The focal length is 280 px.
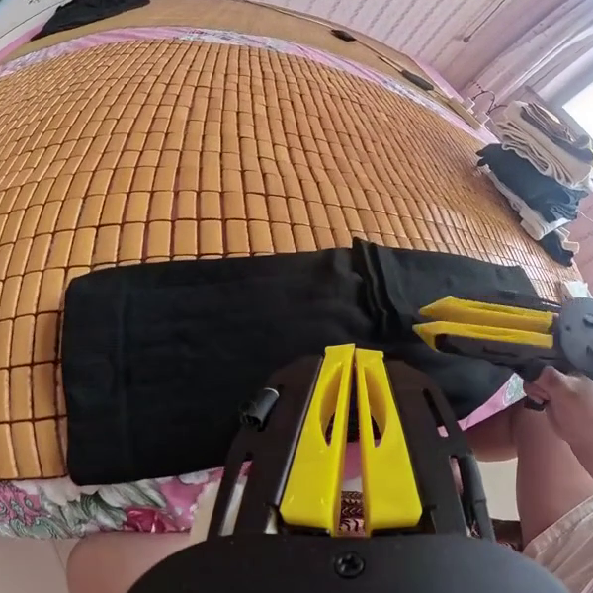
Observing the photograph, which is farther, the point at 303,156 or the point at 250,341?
the point at 303,156

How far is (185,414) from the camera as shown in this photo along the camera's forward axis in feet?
0.651

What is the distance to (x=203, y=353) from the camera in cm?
22.2

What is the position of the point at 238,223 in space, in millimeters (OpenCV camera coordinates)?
(-66, -82, 314)

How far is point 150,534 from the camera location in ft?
0.566

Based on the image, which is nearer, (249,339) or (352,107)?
(249,339)

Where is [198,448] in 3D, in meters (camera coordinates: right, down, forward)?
(-0.083, 0.113, 0.193)

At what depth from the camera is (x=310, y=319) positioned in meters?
0.265

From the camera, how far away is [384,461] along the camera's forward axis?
0.063 meters

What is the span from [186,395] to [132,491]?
0.097m

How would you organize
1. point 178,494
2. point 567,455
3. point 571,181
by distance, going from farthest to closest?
point 571,181
point 567,455
point 178,494

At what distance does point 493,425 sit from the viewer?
18.06 inches

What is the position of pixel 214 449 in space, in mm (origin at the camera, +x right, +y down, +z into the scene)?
(-70, 116, 197)

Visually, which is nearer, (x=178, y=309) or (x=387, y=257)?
(x=178, y=309)

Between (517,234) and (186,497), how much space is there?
0.899 metres

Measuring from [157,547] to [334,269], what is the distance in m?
0.325

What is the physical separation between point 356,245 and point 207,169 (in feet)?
0.711

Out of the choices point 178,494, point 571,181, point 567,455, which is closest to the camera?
point 178,494

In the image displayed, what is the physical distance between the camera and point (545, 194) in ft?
1.849

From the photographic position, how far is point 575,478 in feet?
0.671

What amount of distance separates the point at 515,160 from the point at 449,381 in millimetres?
766

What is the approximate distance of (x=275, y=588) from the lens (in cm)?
3.4

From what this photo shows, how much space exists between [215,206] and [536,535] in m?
0.623
